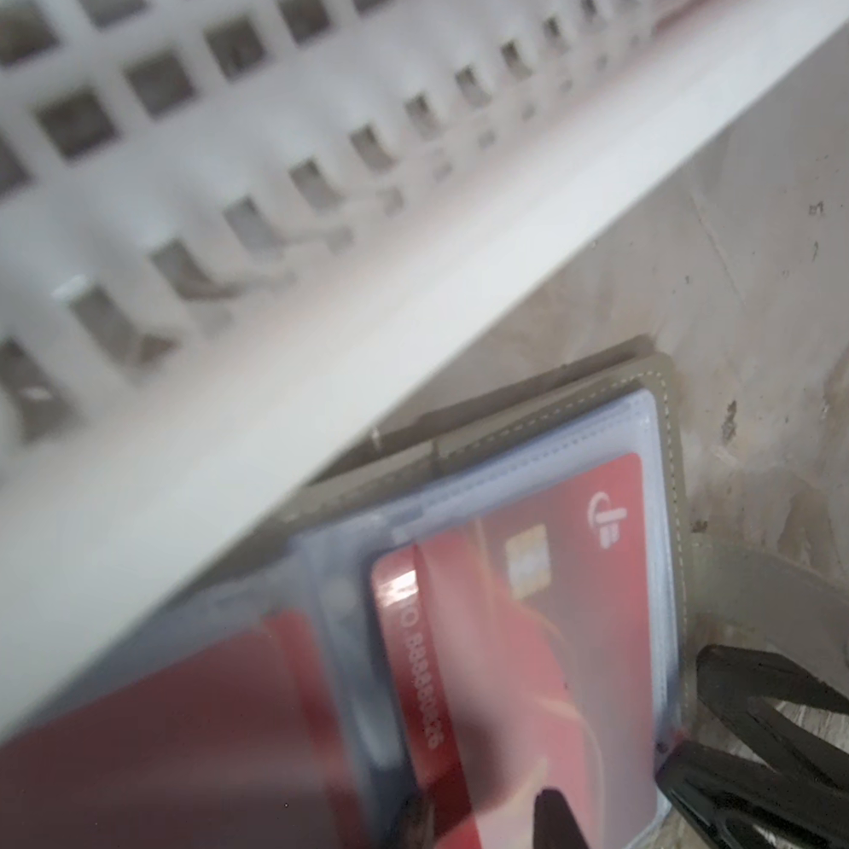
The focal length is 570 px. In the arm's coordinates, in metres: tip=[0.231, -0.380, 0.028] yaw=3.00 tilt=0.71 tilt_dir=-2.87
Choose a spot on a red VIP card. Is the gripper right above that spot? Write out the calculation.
Red VIP card: pixel (513, 602)
Spot straight below the gripper: (467, 807)
Gap right in the picture ≈ 0.010 m
Gap up in the picture ≈ 0.033 m
Picture right, in the arm's axes = (cos(yaw), sin(yaw)) = (cos(3.00), sin(3.00)) = (-0.990, 0.141)
Picture up, in the arm's axes = (-sin(yaw), cos(yaw)) = (-0.141, -0.990)
Move = gap right × picture right + gap up × picture up = 0.010 × (-0.990, 0.141) + 0.033 × (-0.141, -0.990) = (-0.015, -0.031) m
Goal = tip + move = (0.231, -0.380) + (-0.015, -0.031) = (0.216, -0.411) m
Length of the move = √((-0.015)² + (-0.031)²) = 0.034 m
Lined up (within 0.02 m)? 0.034 ≥ 0.02, so no
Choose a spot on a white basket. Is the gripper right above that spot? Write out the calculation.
White basket: pixel (7, 176)
Spot straight below the gripper: (467, 807)
Gap right in the picture ≈ -0.050 m
Gap up in the picture ≈ 0.086 m
Picture right, in the arm's axes = (cos(yaw), sin(yaw)) = (cos(3.00), sin(3.00)) = (-0.990, 0.141)
Picture up, in the arm's axes = (-sin(yaw), cos(yaw)) = (-0.141, -0.990)
Move = gap right × picture right + gap up × picture up = -0.050 × (-0.990, 0.141) + 0.086 × (-0.141, -0.990) = (0.037, -0.092) m
Goal = tip + move = (0.231, -0.380) + (0.037, -0.092) = (0.268, -0.472) m
Length of the move = √(0.037² + (-0.092)²) = 0.099 m
Lined up (within 0.02 m)? 0.099 ≥ 0.02, so no
